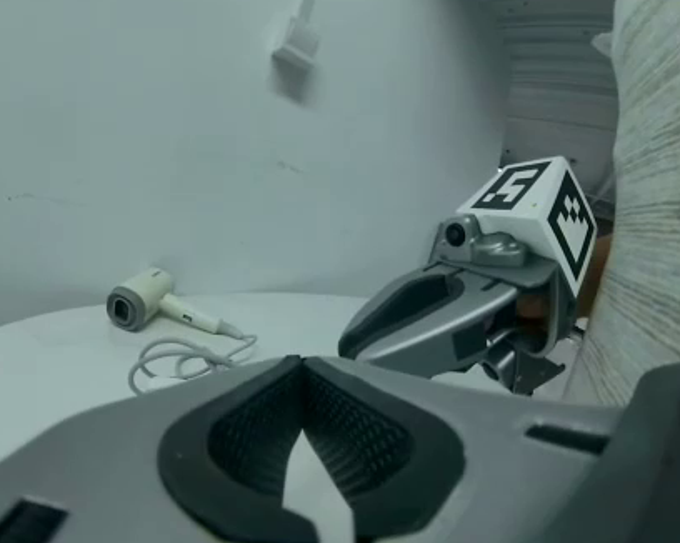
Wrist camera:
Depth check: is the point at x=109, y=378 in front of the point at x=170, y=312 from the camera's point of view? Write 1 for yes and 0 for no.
1
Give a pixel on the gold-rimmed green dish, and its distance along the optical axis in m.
not in frame
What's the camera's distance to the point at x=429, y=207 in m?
1.088
